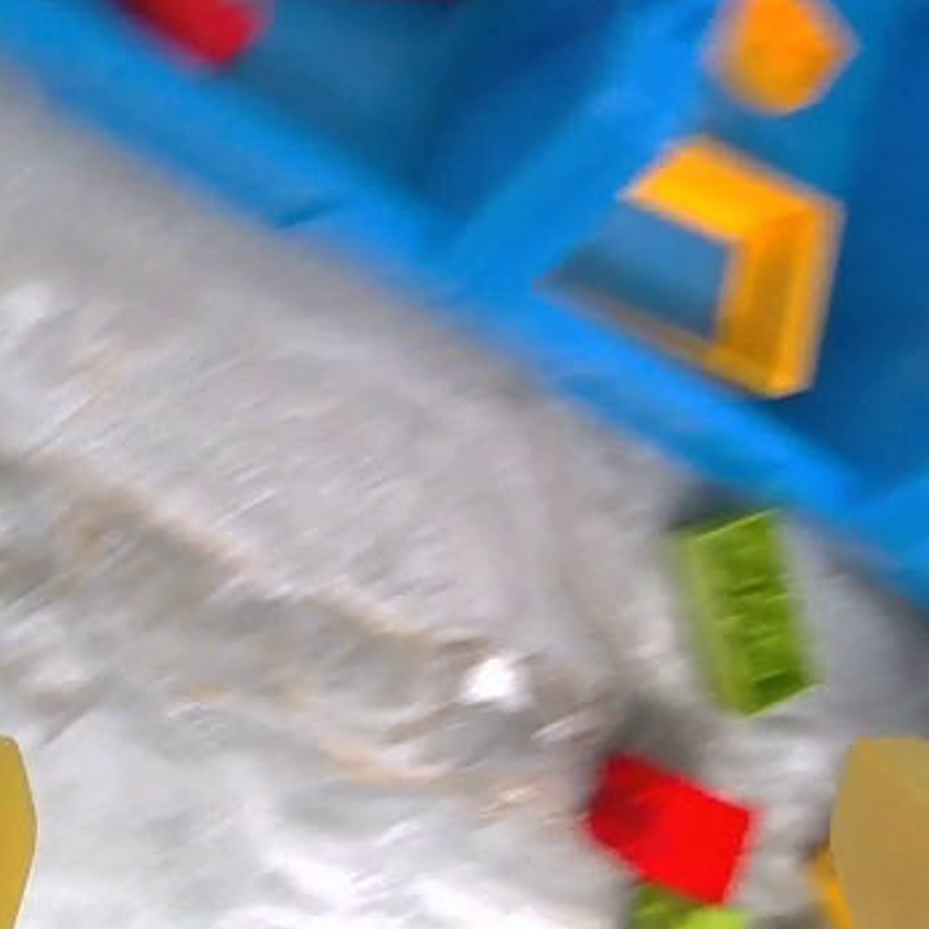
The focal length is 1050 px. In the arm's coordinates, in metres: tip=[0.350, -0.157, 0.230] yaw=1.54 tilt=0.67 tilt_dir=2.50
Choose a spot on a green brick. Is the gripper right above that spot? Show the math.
Green brick: pixel (746, 609)
Where the gripper would land: (107, 597)
Gap right in the image ≈ 0.204 m
Gap up in the image ≈ -0.011 m
Image right, in the arm's axes = (cos(yaw), sin(yaw)) = (cos(1.54), sin(1.54)) = (0.031, 1.000)
Image up, in the arm's axes = (-sin(yaw), cos(yaw)) = (-1.000, 0.031)
Move = gap right · image right + gap up · image up = 0.204 · (0.031, 1.000) + (-0.011) · (-1.000, 0.031) = (0.017, 0.204) m
New position = tip + move = (0.350, -0.157) + (0.017, 0.204) = (0.367, 0.047) m
Length of the move = √(0.017² + 0.204²) = 0.205 m
Lined up (within 0.02 m)? 0.205 ≥ 0.02, so no
